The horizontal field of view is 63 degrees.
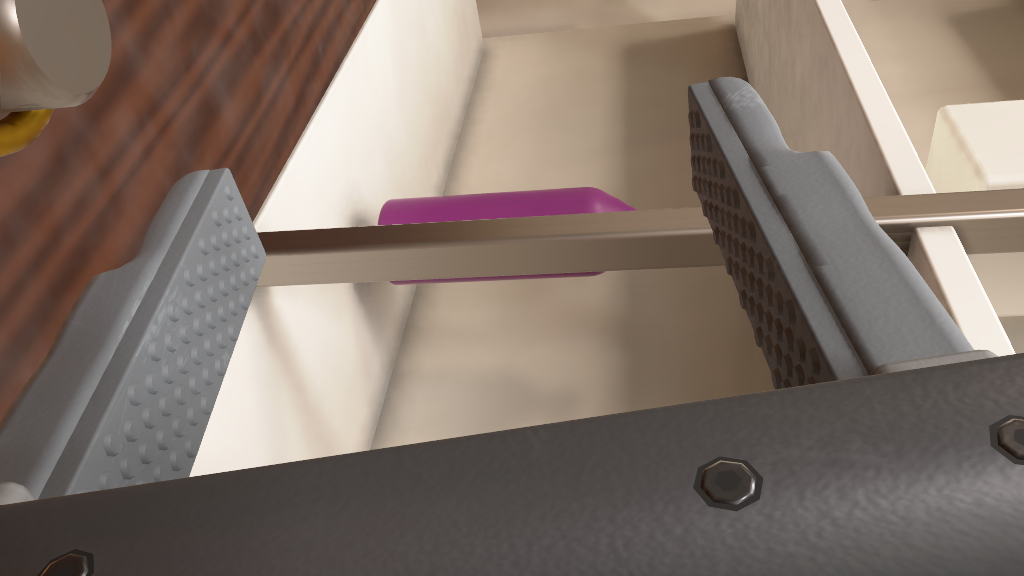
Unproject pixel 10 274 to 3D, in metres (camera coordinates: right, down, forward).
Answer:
(-0.247, -0.007, 0.412)

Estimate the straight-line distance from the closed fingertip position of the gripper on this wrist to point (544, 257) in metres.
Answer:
0.443

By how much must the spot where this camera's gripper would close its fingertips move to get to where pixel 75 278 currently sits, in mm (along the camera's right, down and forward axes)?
(-231, 15, 307)

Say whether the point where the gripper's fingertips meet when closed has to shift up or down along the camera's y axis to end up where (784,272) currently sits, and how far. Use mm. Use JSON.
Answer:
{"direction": "down", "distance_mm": 19}

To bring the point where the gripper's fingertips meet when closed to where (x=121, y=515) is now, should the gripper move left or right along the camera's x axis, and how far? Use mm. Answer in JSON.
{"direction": "left", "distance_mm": 23}

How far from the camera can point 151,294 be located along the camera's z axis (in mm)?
119

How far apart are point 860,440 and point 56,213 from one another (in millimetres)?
472

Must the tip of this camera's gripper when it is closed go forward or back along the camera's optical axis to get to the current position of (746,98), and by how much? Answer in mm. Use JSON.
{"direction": "back", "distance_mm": 18}

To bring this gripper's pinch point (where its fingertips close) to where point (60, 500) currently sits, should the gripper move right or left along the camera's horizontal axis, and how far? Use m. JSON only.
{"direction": "left", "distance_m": 0.029}

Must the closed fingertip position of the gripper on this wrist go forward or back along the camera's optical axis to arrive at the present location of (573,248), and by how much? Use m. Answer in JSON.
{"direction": "forward", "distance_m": 0.434}

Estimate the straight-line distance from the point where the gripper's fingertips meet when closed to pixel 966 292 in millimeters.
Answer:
442

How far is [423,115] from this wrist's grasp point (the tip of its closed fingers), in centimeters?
104.6

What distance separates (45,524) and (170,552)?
0.013 meters

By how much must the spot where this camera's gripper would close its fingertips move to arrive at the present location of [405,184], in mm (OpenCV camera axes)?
(-127, -111, 916)

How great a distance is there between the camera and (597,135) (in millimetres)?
1320

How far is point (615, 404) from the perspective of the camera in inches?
35.19

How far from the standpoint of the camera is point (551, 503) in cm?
6.1

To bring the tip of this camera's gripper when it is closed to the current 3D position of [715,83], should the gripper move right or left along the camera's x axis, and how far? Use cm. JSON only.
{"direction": "right", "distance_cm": 4.2}

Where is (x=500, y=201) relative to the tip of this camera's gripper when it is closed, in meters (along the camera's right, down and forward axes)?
(-0.003, -0.065, 0.674)

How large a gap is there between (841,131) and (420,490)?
2.462 ft
